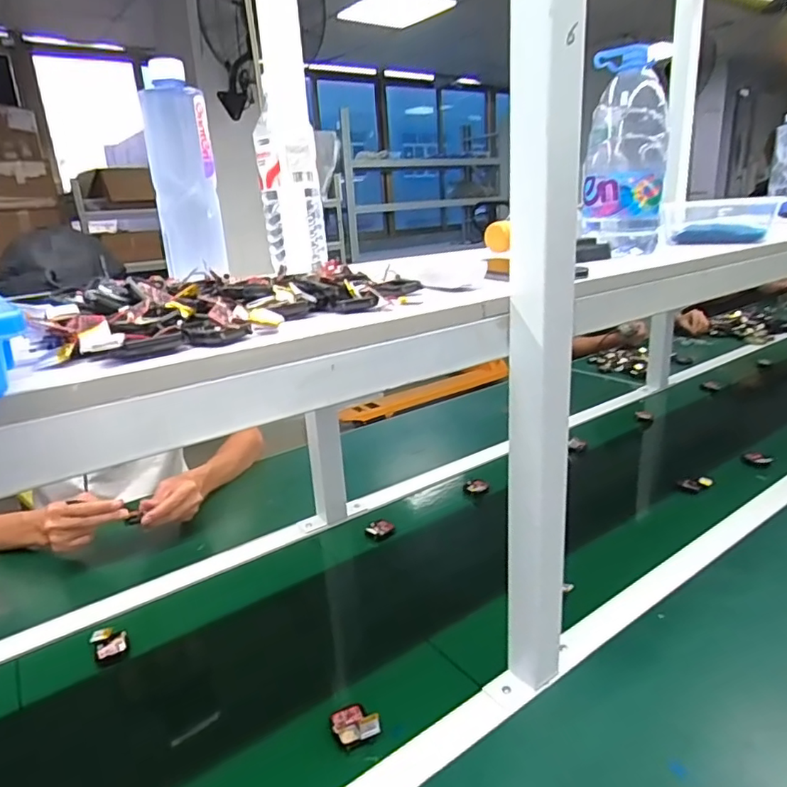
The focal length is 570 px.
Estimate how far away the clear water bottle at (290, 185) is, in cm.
64.1
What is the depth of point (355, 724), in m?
0.57
